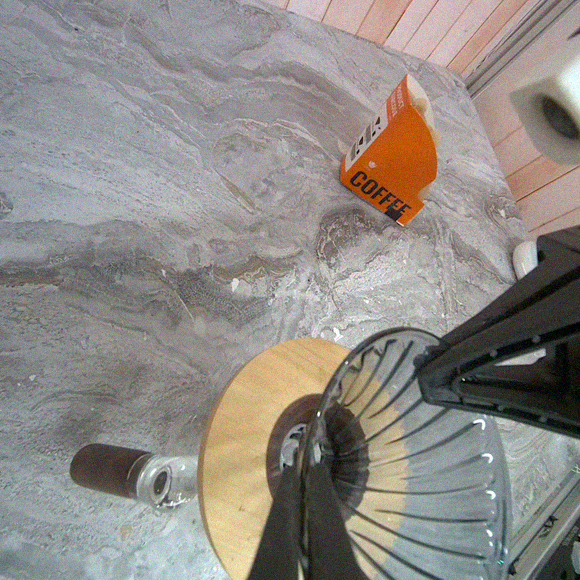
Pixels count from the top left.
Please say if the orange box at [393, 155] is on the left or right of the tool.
Right.
